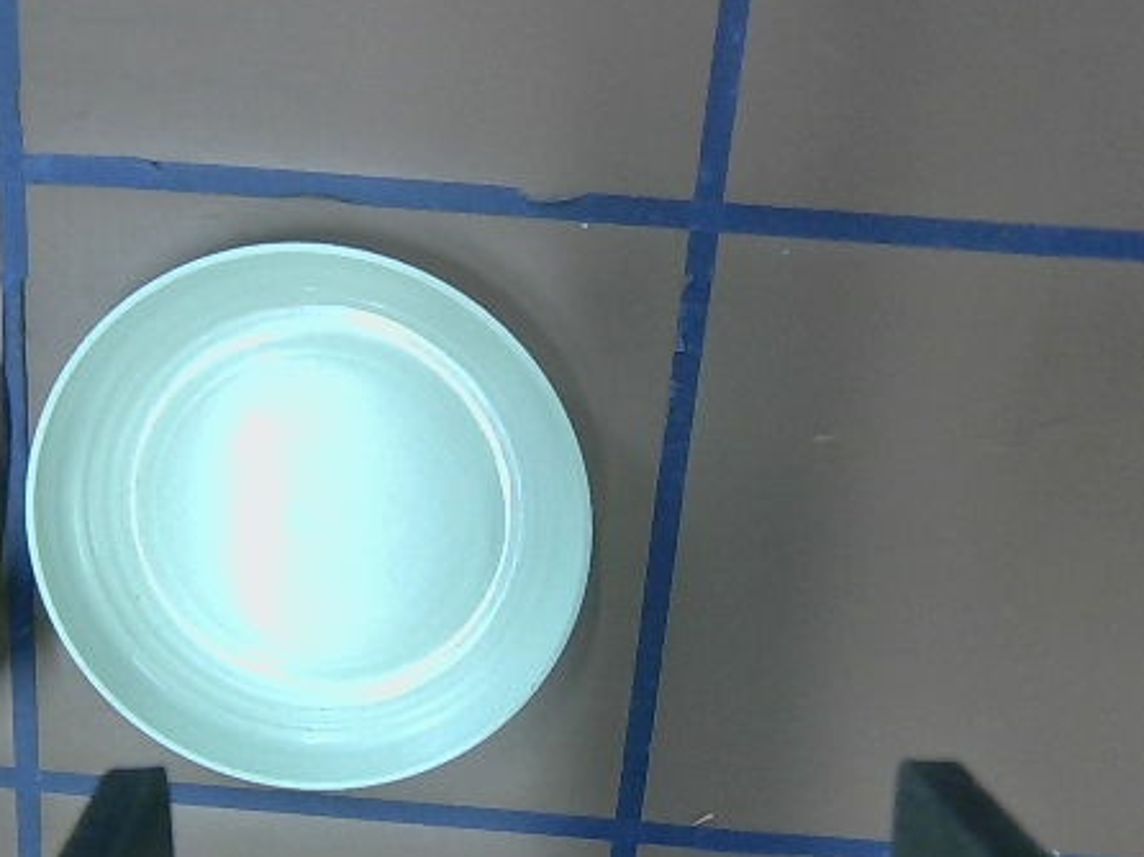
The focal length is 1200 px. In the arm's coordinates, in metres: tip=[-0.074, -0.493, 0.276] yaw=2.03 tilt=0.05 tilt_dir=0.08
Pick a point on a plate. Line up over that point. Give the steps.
Plate: at (306, 501)
Spot straight below the gripper: (509, 414)
Gap right in the image ≈ -0.073 m
Gap up in the image ≈ -0.033 m
Image right, in the arm's axes = (cos(yaw), sin(yaw)) = (cos(2.03), sin(2.03)) = (-0.443, 0.896)
Image up, in the arm's axes = (-sin(yaw), cos(yaw)) = (-0.896, -0.443)
Move = gap right × image right + gap up × image up = -0.073 × (-0.443, 0.896) + (-0.033) × (-0.896, -0.443) = (0.062, -0.051) m
Goal = tip + move = (-0.074, -0.493) + (0.062, -0.051) = (-0.012, -0.544) m
Distance to move = √(0.062² + (-0.051)²) = 0.080 m
Lined up before the move (within 0.02 m)? 0.080 ≥ 0.02, so no
